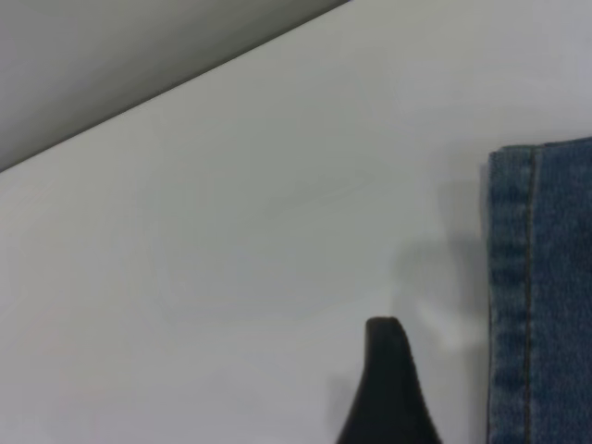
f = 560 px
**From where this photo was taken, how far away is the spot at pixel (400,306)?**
Approx. 8.2 inches.

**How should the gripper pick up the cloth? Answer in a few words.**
Pinch its edge and lift gently.

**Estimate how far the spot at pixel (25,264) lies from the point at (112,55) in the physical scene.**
Approx. 5.1 inches.

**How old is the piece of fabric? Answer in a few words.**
Can't tell from the photo.

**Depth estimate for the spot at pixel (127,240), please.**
Approx. 10.2 inches.

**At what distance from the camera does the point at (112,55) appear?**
Approx. 12.9 inches.

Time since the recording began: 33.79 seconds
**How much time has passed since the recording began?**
33.79 seconds have passed since the recording began.

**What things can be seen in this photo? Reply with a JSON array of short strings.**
["white surface", "blue denim fabric", "dark gripper finger", "grey area beyond the white surface"]

